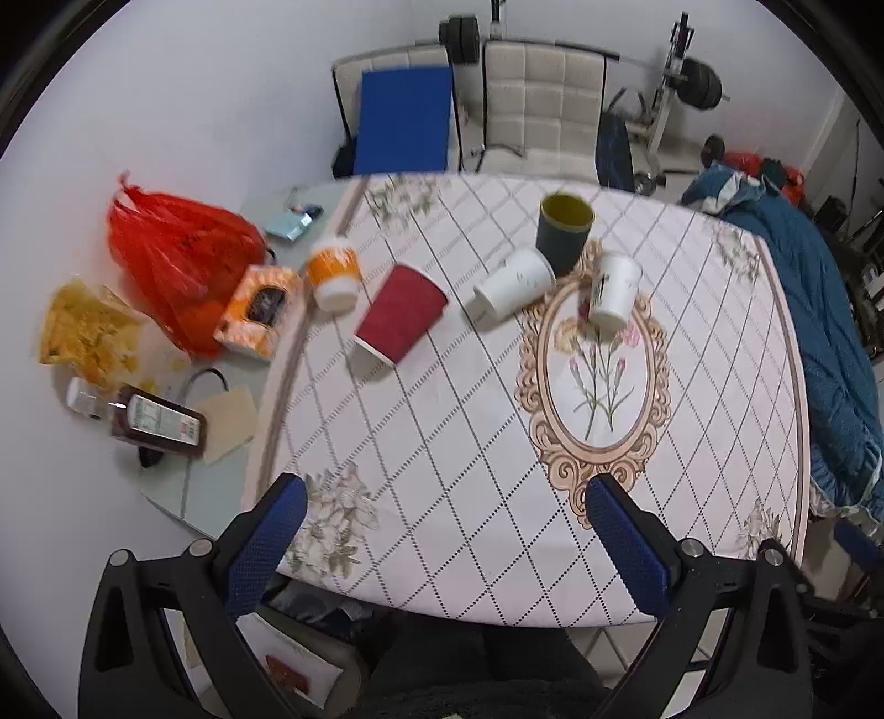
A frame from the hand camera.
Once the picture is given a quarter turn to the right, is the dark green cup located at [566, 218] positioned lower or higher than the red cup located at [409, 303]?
lower
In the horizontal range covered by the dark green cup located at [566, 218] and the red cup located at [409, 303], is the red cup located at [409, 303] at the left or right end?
left
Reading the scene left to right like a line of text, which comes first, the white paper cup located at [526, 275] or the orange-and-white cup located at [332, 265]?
the orange-and-white cup
